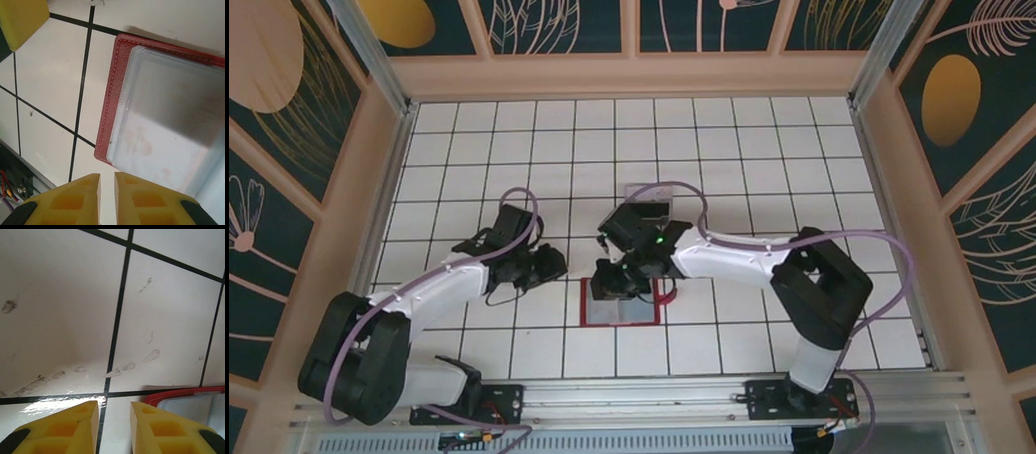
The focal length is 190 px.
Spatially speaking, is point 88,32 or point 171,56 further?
point 88,32

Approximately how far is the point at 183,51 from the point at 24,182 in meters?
0.278

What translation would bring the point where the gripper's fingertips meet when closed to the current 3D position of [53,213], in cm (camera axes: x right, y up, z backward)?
(-1.6, 0.4, 3.6)

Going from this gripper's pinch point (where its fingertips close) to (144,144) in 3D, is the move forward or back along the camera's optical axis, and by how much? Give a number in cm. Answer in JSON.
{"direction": "forward", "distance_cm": 3.9}

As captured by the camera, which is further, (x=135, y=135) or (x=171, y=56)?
(x=135, y=135)

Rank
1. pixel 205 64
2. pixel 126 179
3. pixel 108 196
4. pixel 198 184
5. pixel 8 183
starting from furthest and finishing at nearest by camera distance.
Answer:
pixel 8 183 > pixel 108 196 > pixel 198 184 > pixel 205 64 > pixel 126 179

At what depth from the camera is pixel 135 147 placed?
13.6 cm

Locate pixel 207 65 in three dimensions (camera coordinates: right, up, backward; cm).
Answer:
(5.0, 2.5, -9.9)

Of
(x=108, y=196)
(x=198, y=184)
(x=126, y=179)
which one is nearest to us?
(x=126, y=179)

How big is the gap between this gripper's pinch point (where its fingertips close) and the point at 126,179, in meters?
0.017

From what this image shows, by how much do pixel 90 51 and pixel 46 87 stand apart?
2.74 inches

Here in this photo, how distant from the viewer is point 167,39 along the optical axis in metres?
0.110

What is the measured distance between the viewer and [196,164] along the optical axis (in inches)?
4.59

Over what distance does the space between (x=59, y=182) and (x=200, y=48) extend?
0.211 metres

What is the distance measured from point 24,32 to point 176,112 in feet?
0.303

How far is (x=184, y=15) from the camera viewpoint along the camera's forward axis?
102 millimetres

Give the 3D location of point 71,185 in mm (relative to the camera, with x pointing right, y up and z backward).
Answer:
(-17, -30, -74)

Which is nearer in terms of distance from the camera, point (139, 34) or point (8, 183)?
point (139, 34)

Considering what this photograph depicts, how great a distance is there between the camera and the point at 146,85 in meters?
0.117

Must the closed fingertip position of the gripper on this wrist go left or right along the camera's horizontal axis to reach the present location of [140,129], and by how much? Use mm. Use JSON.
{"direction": "right", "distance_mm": 22}

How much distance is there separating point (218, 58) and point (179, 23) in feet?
0.093

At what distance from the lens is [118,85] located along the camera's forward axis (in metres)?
0.129

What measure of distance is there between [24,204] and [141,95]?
3.47 inches

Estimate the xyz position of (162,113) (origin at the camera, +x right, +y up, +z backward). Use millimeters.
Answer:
(31, -1, -117)

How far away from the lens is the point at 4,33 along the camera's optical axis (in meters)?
0.078

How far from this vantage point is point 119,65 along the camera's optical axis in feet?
0.407

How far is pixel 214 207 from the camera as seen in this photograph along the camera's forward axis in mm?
121
